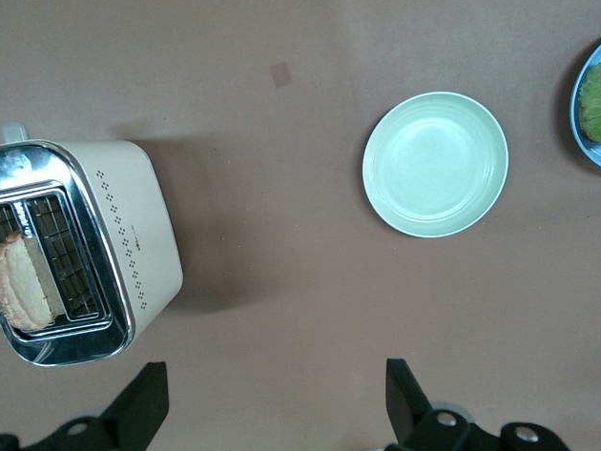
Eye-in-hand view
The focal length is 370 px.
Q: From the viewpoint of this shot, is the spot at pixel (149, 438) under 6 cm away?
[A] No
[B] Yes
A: A
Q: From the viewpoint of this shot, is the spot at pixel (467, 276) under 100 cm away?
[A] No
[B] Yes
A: B
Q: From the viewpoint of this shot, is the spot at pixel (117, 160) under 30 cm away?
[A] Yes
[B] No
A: B
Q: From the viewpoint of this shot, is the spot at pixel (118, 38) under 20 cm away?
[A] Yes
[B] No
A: B
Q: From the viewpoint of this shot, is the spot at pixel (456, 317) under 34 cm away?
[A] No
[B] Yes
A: A
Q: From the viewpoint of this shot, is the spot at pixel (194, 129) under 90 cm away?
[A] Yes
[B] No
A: A
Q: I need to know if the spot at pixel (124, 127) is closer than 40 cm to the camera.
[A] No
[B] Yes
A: A
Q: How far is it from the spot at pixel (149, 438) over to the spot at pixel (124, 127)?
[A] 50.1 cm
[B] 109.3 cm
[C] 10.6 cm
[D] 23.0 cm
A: A
